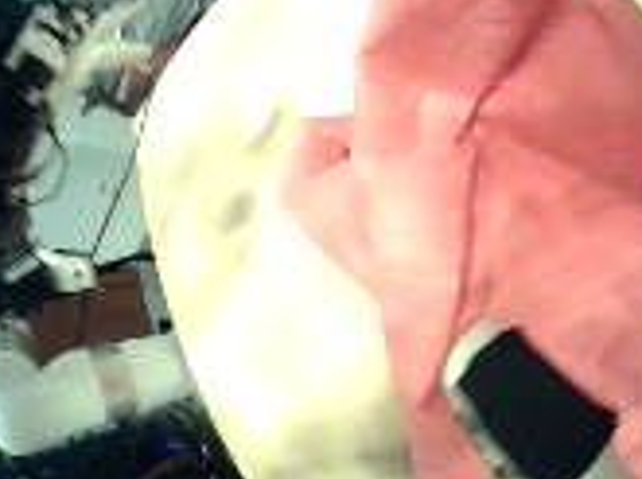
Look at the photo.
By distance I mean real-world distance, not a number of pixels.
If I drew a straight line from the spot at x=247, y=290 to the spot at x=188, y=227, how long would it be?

Approximately 12.5cm.

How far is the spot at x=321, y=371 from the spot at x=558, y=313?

Approximately 17.9cm.

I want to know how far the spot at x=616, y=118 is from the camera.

Approximately 6.9cm.

